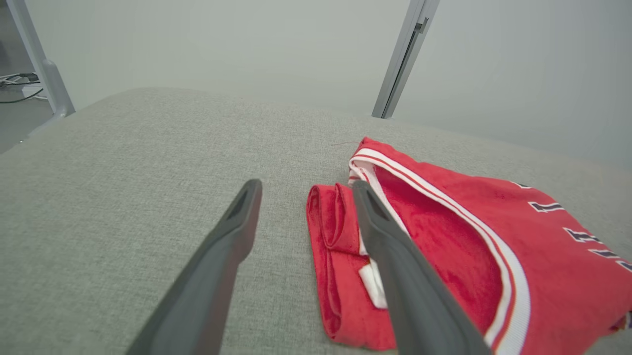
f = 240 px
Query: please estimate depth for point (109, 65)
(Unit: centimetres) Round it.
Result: 66
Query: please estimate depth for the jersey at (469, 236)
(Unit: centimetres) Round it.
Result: 17
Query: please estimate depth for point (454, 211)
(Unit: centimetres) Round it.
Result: 18
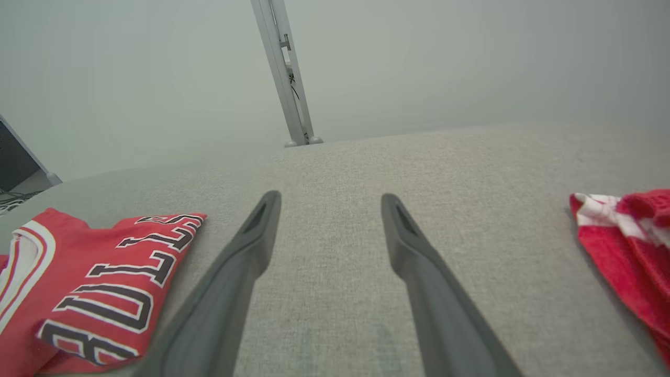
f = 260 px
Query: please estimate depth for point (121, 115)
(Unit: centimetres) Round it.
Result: 73
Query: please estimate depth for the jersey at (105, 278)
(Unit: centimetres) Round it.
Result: 18
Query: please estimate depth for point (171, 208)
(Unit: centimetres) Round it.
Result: 31
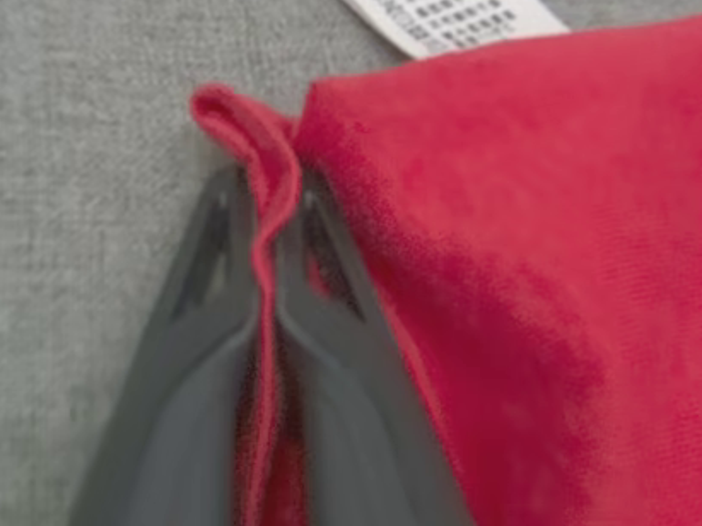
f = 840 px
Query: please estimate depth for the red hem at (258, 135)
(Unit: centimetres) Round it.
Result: 10
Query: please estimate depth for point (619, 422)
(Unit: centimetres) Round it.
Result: 10
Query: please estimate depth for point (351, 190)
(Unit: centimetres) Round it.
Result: 10
